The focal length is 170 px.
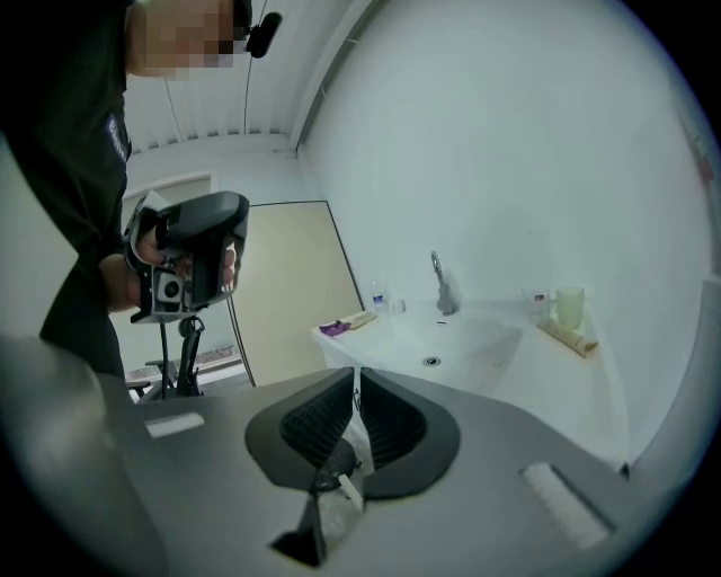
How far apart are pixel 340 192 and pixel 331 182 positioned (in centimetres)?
18.0

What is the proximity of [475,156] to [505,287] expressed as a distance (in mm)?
471

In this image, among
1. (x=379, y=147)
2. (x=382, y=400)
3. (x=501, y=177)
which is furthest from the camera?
(x=379, y=147)

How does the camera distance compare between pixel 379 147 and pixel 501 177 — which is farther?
pixel 379 147

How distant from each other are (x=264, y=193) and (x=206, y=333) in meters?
1.511

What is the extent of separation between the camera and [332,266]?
4.198ft

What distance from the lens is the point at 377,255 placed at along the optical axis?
1022mm

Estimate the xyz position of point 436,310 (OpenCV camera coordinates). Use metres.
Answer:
(0.344, 0.108, 0.698)

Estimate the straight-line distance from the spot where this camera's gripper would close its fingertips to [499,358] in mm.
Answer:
549

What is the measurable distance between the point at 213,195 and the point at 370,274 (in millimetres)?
1041

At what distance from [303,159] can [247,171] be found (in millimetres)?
607

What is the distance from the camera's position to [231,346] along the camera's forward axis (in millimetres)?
1523

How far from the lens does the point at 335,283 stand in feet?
4.118

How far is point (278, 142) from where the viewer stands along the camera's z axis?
4.704 feet

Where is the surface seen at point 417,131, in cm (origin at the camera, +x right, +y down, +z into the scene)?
(26.4, -68.4, 57.6)

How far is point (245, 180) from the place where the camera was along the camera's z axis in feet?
4.287

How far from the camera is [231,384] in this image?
1.256 m

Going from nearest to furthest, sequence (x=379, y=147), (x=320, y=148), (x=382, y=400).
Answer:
(x=382, y=400), (x=379, y=147), (x=320, y=148)

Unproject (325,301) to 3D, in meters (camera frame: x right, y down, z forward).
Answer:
(-0.232, 0.112, 1.192)

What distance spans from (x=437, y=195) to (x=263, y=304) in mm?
1137

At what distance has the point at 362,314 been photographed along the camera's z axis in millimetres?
944

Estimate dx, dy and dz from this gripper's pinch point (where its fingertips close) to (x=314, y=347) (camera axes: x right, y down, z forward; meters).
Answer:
(-0.280, 0.363, 0.979)

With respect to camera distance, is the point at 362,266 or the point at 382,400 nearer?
the point at 382,400

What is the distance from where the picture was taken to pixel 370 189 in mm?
934

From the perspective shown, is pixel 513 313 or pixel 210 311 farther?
pixel 210 311

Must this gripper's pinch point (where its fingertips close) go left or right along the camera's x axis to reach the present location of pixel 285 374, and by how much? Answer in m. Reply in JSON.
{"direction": "left", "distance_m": 0.453}

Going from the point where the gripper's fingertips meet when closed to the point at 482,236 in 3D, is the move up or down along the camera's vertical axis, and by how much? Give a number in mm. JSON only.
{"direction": "up", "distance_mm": 228}
